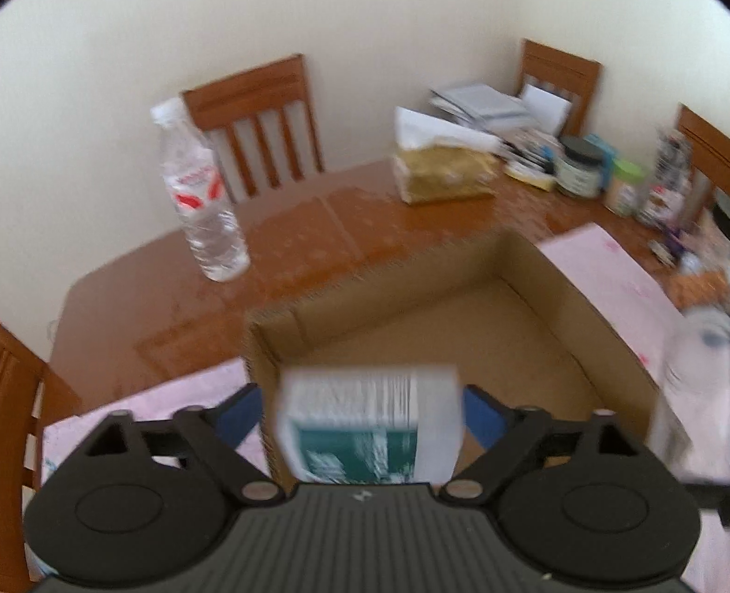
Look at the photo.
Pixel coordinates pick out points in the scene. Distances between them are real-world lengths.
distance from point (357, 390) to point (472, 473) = 0.07 m
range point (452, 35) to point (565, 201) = 0.99 m
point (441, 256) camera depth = 0.29 m
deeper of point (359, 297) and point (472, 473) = Point (359, 297)
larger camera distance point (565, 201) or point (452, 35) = Point (452, 35)
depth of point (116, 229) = 0.97 m
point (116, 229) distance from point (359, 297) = 1.14 m
